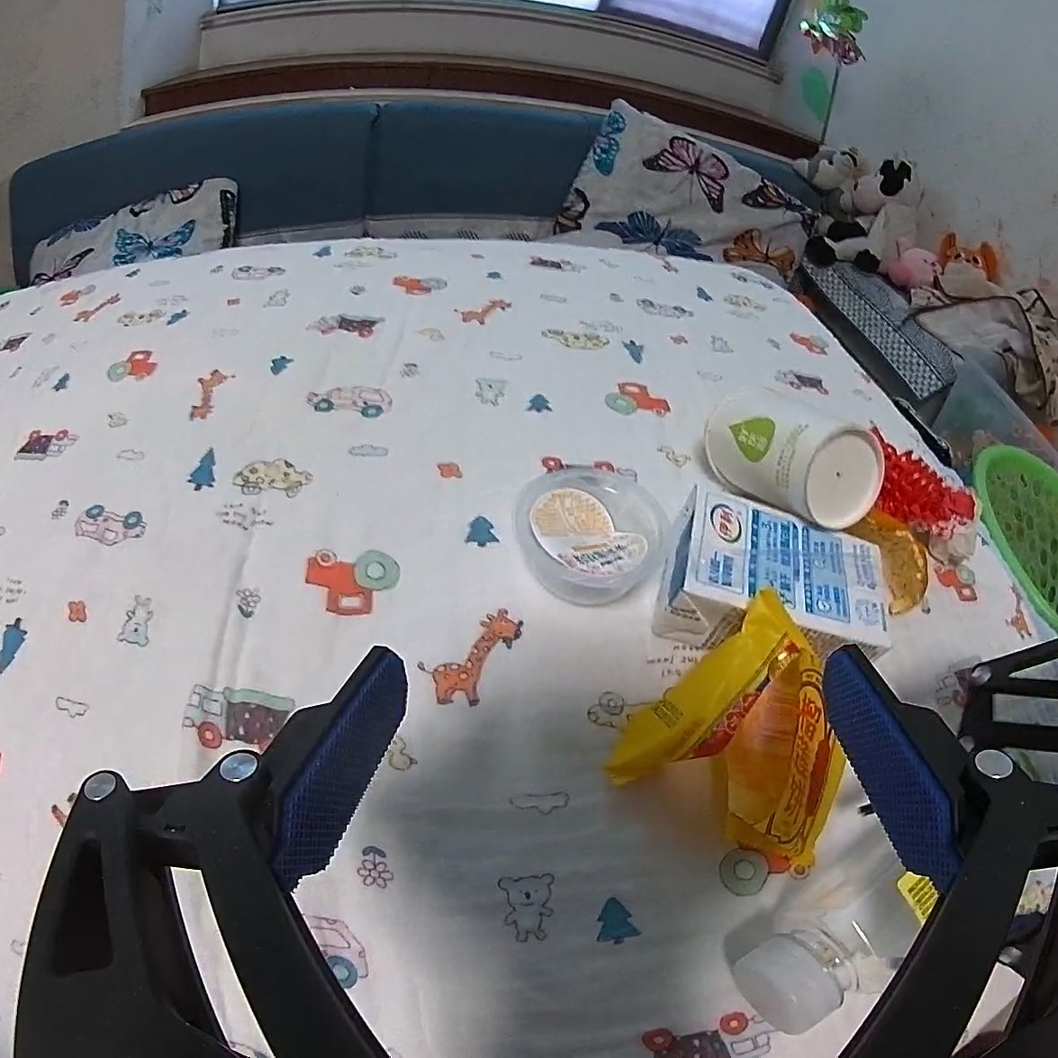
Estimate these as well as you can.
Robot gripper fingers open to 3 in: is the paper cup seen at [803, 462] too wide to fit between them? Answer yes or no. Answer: No
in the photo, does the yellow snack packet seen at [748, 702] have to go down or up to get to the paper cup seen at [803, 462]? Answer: Up
